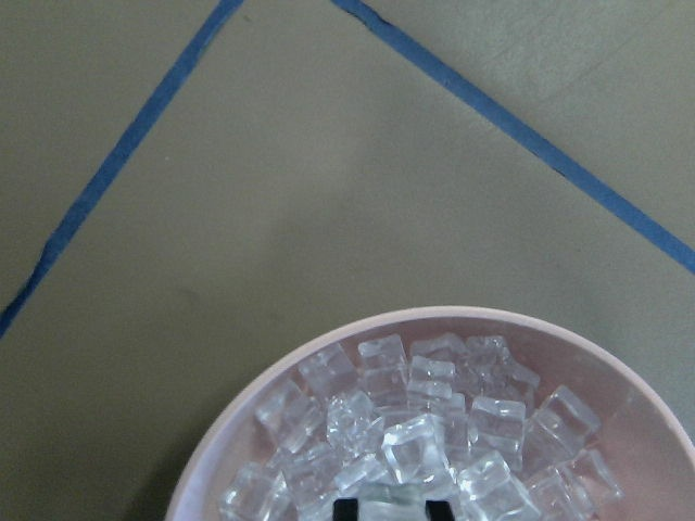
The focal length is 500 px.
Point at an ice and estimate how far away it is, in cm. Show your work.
Pixel: (495, 420)
Edges: (468, 431), (524, 435)
Apparent size = √((524 - 468)² + (435 - 431)²) = 56 px
Physical size ≈ 2.4 cm
Distance from the camera = focal length · physical size / apparent size = 500 · 2.4 / 56 = 21.4 cm
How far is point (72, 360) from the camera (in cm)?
26.6
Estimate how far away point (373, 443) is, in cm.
21.4
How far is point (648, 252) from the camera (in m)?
0.275
